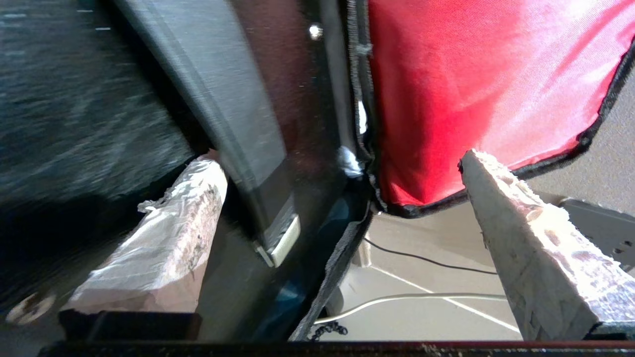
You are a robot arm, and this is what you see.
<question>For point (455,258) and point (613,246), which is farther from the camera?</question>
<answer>Point (455,258)</answer>
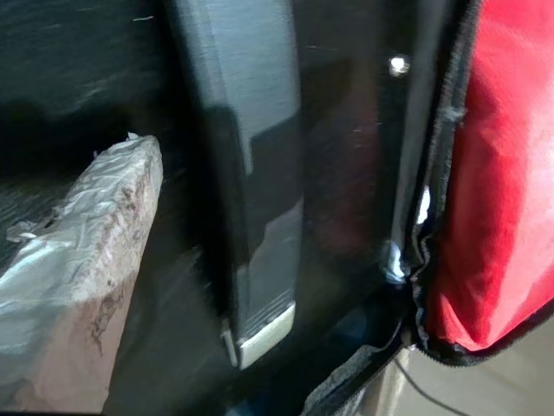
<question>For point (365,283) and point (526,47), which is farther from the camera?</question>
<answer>Point (365,283)</answer>
